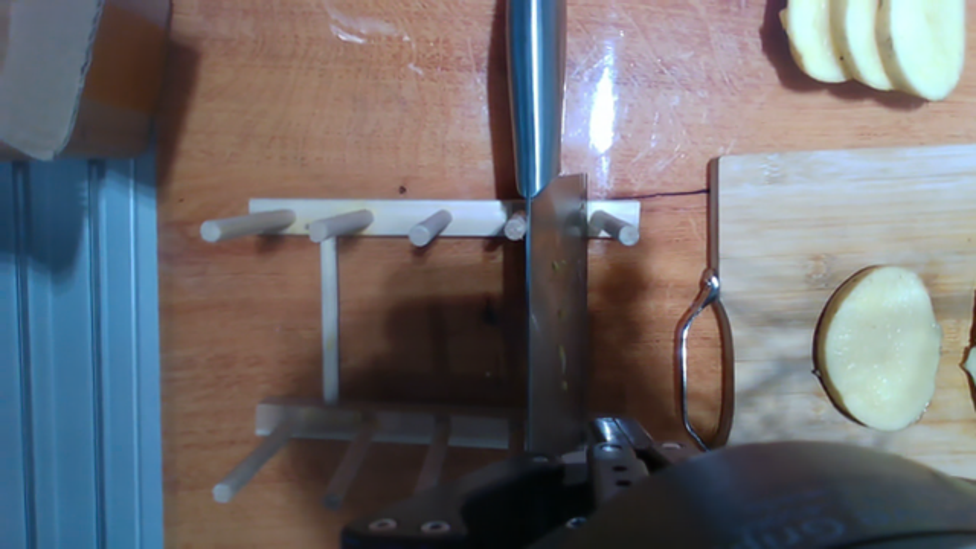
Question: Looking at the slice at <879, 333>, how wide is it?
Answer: approximately 61 mm

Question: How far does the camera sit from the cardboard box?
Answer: approximately 254 mm

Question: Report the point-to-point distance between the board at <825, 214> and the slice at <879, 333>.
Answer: approximately 67 mm

